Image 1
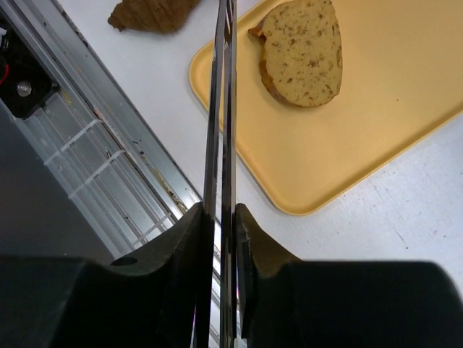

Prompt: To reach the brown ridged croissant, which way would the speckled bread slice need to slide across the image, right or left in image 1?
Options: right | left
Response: left

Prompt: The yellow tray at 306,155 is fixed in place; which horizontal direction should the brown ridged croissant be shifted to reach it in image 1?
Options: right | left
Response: right

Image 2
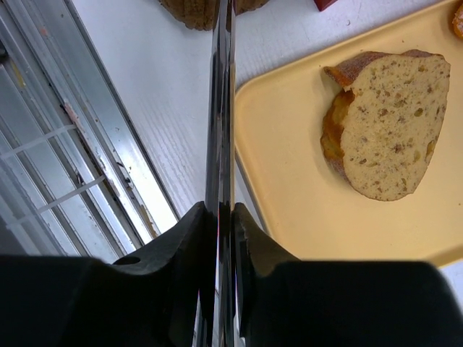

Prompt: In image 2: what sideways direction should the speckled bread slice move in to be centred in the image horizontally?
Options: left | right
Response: left

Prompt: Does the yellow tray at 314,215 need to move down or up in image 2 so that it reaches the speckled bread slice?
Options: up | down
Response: up

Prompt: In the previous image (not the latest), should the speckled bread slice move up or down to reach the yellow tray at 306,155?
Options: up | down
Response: down

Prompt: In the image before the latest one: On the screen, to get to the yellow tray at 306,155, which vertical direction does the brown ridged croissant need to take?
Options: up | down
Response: down

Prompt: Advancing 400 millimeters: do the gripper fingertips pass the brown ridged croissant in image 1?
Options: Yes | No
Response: Yes

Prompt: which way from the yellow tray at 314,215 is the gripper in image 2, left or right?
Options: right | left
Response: left

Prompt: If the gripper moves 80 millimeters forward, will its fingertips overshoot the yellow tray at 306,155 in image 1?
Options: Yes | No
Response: No

